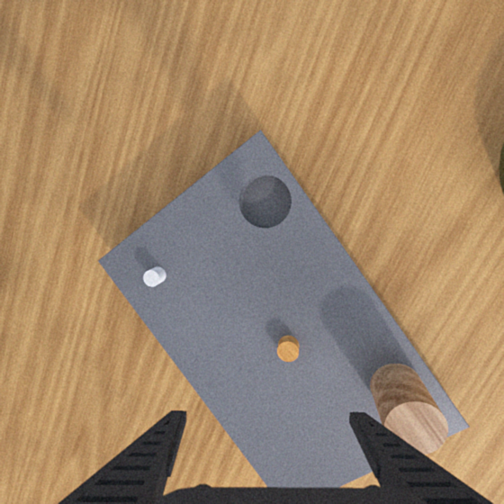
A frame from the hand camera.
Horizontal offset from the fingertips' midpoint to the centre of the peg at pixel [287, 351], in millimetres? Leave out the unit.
5

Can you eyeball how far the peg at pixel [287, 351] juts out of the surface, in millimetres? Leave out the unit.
8

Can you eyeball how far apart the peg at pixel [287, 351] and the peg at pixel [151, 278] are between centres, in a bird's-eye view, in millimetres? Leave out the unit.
86

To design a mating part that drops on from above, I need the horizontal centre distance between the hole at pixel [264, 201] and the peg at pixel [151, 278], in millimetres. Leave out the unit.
76

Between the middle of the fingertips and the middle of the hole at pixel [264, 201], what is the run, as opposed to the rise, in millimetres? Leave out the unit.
79

